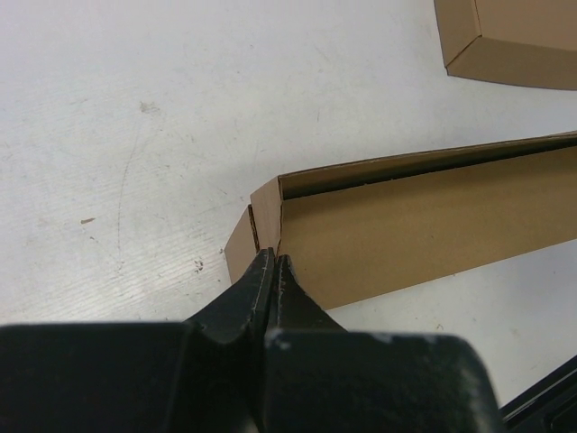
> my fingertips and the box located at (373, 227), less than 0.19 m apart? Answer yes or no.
yes
